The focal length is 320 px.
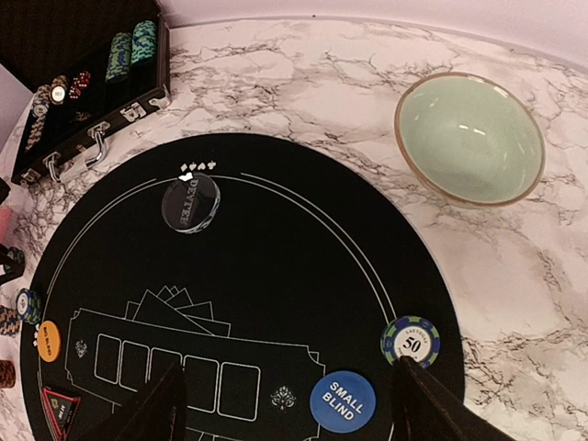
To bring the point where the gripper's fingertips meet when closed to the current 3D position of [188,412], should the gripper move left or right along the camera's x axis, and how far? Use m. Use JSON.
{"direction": "left", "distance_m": 0.084}

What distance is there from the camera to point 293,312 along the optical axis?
0.783 ft

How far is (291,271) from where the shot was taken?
0.251m

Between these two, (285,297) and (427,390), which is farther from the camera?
(285,297)

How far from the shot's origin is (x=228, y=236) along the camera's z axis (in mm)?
275

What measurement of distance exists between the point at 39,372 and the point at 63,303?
100 mm

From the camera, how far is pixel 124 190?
1.070 feet

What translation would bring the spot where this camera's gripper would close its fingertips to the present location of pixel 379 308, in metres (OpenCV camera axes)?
(0.069, 0.016, 0.132)

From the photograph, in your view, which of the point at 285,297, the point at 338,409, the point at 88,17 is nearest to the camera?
the point at 338,409

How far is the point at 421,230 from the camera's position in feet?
0.793

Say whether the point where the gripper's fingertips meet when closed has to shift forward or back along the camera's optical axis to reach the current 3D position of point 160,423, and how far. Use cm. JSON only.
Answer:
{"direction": "back", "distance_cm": 2.2}

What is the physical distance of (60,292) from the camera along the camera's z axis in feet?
0.982

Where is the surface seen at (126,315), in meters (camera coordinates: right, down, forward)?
(-0.155, 0.094, 0.270)

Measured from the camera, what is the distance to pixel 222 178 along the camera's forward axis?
29.8 centimetres

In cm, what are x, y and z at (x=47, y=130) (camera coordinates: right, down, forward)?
(-39.3, -14.5, 40.5)

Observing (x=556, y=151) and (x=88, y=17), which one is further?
(x=88, y=17)

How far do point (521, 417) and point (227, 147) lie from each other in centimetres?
36.4

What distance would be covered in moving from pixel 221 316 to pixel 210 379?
0.055m

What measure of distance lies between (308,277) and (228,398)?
118 millimetres

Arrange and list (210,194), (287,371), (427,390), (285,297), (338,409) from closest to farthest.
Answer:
1. (427,390)
2. (338,409)
3. (287,371)
4. (285,297)
5. (210,194)

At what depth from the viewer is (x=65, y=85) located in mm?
426

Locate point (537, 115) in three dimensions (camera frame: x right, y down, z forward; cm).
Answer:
(26.7, -10.9, 25.1)

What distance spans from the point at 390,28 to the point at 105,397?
52.4cm

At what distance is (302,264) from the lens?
25.1 cm

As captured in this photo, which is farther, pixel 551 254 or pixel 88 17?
pixel 88 17

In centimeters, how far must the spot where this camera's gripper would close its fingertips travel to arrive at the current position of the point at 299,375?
14.3

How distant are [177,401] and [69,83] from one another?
57.4cm
